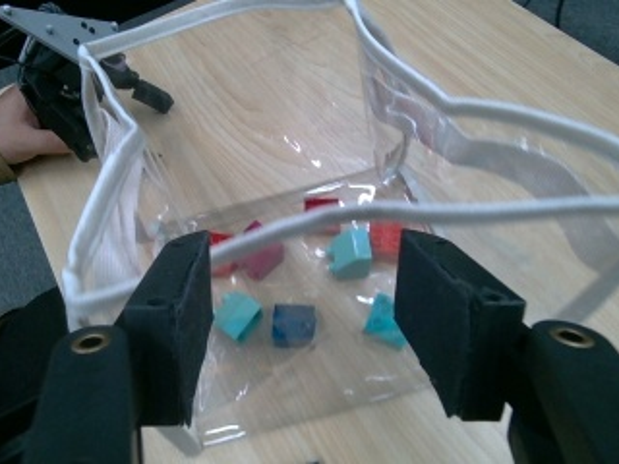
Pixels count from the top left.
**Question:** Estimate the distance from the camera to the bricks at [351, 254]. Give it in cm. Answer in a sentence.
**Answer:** The distance between the lens and the bricks at [351, 254] is 33.7 cm.

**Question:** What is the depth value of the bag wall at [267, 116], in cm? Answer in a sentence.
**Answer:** From where the picture was taken, the bag wall at [267, 116] is about 44.7 cm away.

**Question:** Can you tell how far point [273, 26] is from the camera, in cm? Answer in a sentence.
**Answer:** Point [273, 26] sits 51.7 cm from the camera.

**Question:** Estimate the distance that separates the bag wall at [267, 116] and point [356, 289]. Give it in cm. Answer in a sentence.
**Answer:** The distance separating the bag wall at [267, 116] and point [356, 289] is roughly 21.1 cm.

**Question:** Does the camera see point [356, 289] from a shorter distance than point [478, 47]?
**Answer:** yes

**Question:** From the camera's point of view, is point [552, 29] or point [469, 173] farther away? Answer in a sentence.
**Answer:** Comparing point [552, 29] and point [469, 173], the more distant object is point [552, 29].

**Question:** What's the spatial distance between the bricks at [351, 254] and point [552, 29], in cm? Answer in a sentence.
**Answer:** The straight-line distance between the bricks at [351, 254] and point [552, 29] is 38.4 cm.

